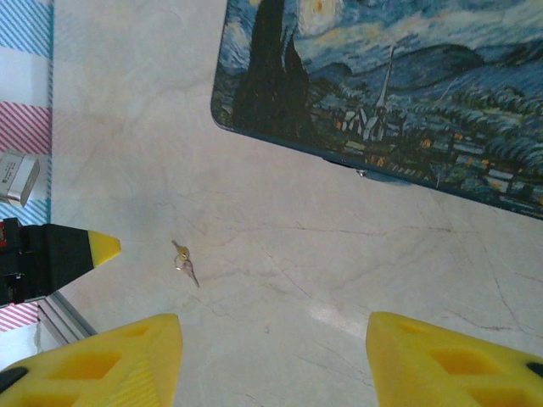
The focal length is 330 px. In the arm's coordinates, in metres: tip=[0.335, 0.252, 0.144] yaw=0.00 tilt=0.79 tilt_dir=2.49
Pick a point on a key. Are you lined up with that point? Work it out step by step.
Key: at (184, 261)
Where the gripper would land if it went straight down: (413, 260)
Offset right in the picture: about -0.223 m
Offset up in the picture: about -0.024 m
Picture right, in the arm's axes = (cos(yaw), sin(yaw)) = (cos(0.00), sin(0.00)) = (1.000, 0.000)
Picture up, in the arm's axes = (-sin(yaw), cos(yaw)) = (0.000, 1.000)
Move = offset right * picture right + offset up * picture up = -0.223 * (1.000, 0.000) + (-0.024) * (0.000, 1.000) = (-0.223, -0.024) m
Target = tip + move = (0.335, 0.252) + (-0.223, -0.024) = (0.112, 0.228) m
Distance to move = sqrt((-0.223)^2 + (-0.024)^2) = 0.224 m
Lined up (within 0.02 m)? 0.224 >= 0.02, so no
